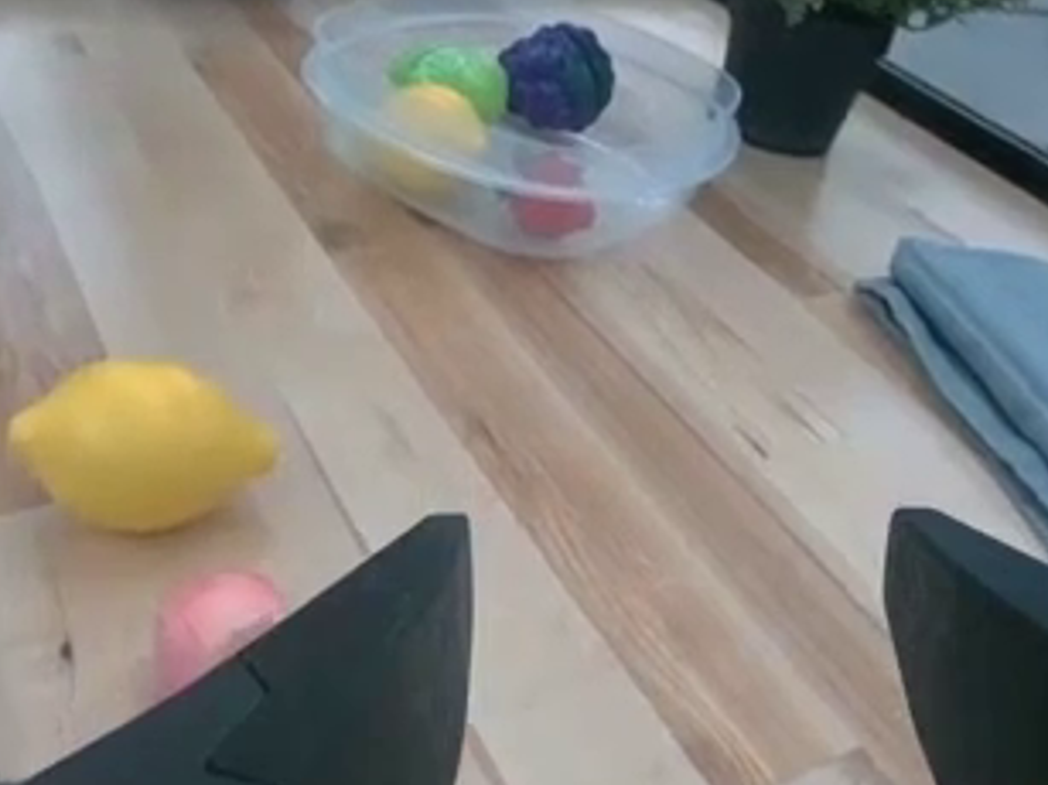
[request] If the image were rotated 180 degrees in its own plane, which side of the lemon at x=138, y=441 would the small red bumpy fruit at x=554, y=216 be on, right or left?
[reply] Left
[request] If a sideways scanning beam hits the small red bumpy fruit at x=554, y=216 after the lemon, is it travelling toward the left or right?
[reply] Right
[request] In a coordinate system for this image where y increases upward, would the small red bumpy fruit at x=554, y=216 get a lower y value than the lemon?
[reply] No
[request] Does the lemon fail to be nearer the camera than the small red bumpy fruit at x=554, y=216?
[reply] No
[request] Pulled directly away from the camera, would the lemon lead the way ahead of the small red bumpy fruit at x=554, y=216?
[reply] No
